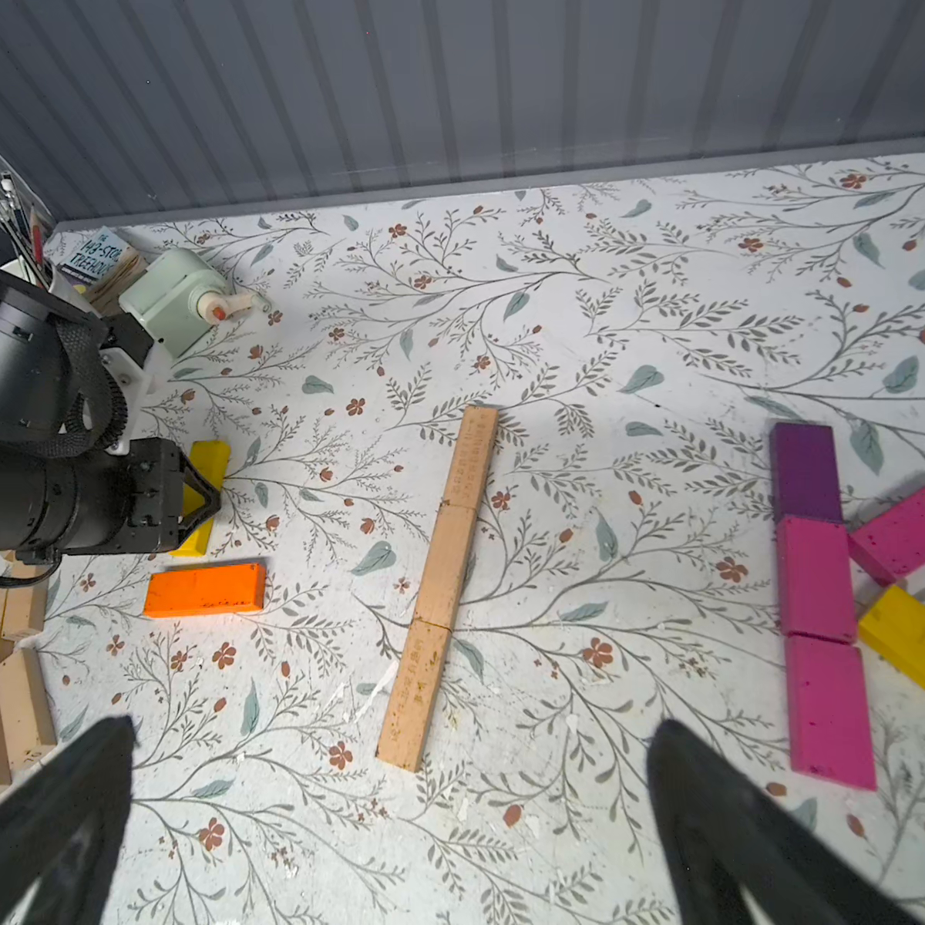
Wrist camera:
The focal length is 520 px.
Prompt: Can you estimate how long the purple plank located at <804, 460> is?
Response: 5.6 cm.

